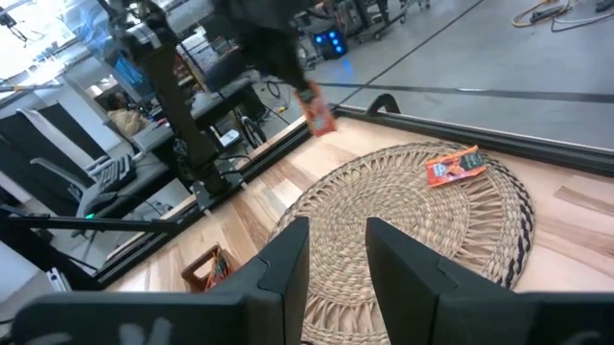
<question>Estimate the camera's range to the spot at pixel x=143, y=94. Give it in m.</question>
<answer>1.359 m</answer>
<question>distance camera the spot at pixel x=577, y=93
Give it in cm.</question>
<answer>190.0 cm</answer>
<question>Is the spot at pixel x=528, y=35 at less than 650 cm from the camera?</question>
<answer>yes</answer>
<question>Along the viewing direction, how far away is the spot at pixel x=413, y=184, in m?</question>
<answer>0.469 m</answer>
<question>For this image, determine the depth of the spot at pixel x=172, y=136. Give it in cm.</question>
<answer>103.2 cm</answer>
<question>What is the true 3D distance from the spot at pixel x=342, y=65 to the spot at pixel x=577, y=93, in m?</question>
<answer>3.284 m</answer>
